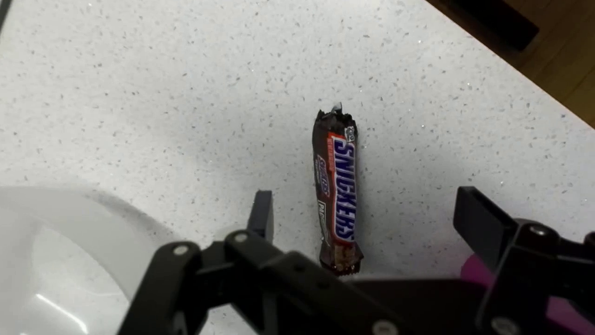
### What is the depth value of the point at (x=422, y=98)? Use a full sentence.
The camera is separated from the point at (x=422, y=98) by 24.5cm.

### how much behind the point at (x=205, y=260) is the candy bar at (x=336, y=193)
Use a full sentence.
How much farther the candy bar at (x=336, y=193) is than the point at (x=205, y=260) from the camera: 12.9cm.

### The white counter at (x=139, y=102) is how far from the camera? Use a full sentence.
The camera's distance to the white counter at (x=139, y=102) comes out to 26.0cm.

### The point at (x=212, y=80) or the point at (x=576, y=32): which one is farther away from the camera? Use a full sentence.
Between the point at (x=212, y=80) and the point at (x=576, y=32), the one lying at greater depth is the point at (x=576, y=32).

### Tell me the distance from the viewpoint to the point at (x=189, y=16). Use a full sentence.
The point at (x=189, y=16) lies at roughly 24.0cm from the camera.

